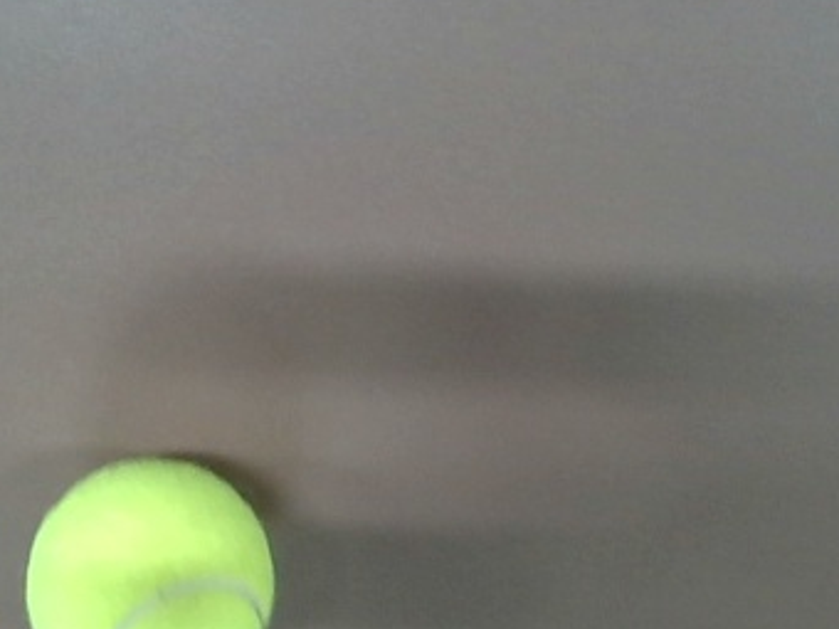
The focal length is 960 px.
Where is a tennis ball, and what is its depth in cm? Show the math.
Pixel: (151, 573)
Edge pixels: (28, 585), (272, 585)
Size in pixels = 272 - 28 = 244 px
Actual size ≈ 6.2 cm
Distance from the camera = focal length × actual size / size in pixels = 960 × 6.2 / 244 = 24.4 cm
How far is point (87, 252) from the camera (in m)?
0.263
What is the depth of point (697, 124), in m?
0.255
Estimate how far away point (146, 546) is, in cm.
23.1
